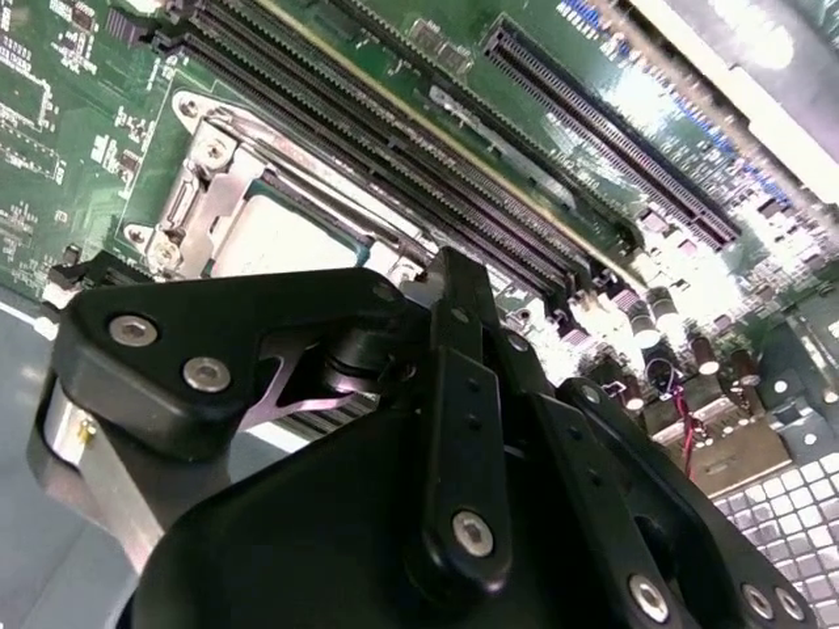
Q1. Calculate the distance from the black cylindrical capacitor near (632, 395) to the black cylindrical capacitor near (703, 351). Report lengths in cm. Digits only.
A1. 2.9

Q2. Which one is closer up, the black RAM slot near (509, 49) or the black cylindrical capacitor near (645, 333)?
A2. black RAM slot

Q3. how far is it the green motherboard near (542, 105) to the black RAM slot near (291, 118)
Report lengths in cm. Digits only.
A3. 6.9

